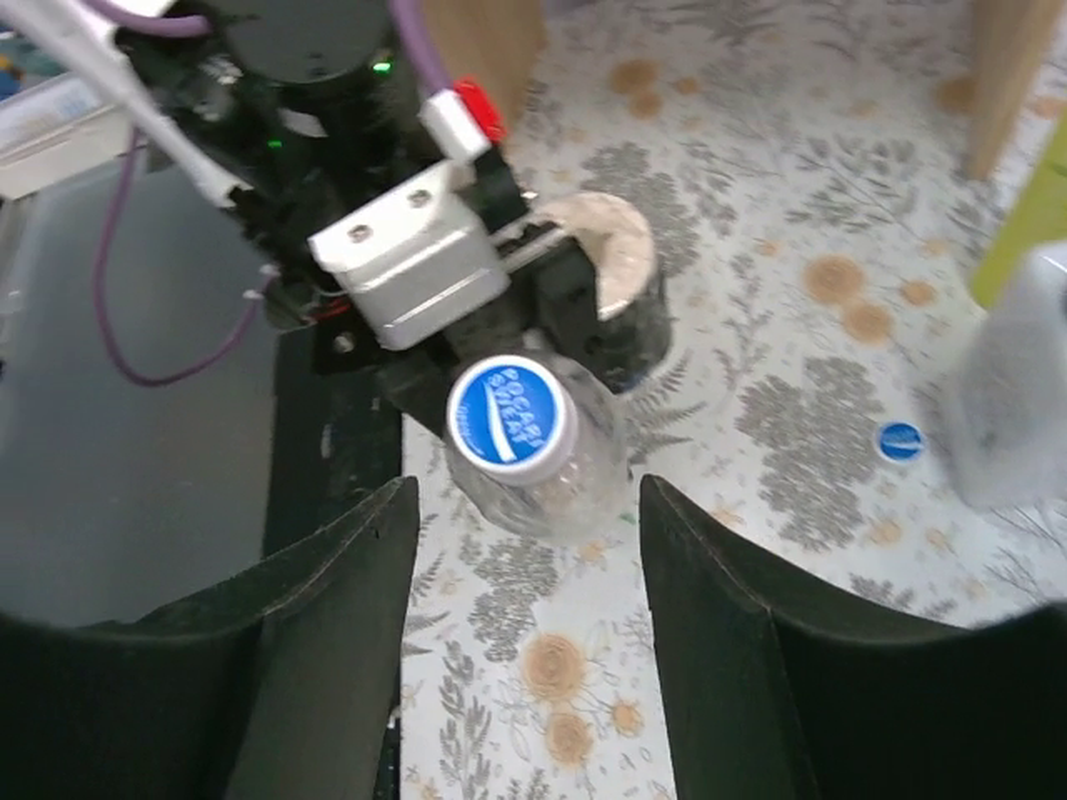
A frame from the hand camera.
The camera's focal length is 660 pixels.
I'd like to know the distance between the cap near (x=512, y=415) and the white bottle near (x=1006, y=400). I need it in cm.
26.9
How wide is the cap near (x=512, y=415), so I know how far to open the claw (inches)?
1.3
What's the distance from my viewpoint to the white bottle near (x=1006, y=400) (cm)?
30.3
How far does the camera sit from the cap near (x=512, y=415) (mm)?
156
